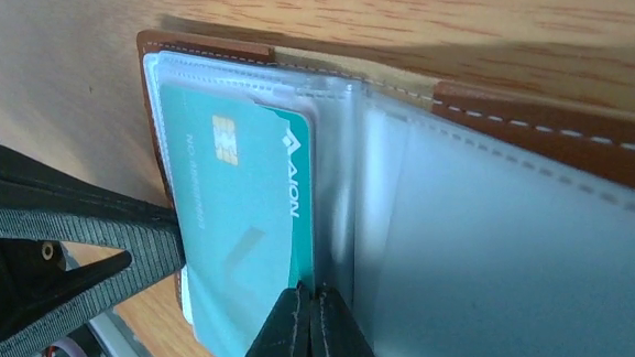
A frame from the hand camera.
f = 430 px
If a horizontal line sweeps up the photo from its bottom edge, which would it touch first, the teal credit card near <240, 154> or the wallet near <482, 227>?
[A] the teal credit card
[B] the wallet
B
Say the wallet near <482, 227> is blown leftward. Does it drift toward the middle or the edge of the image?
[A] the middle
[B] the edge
A
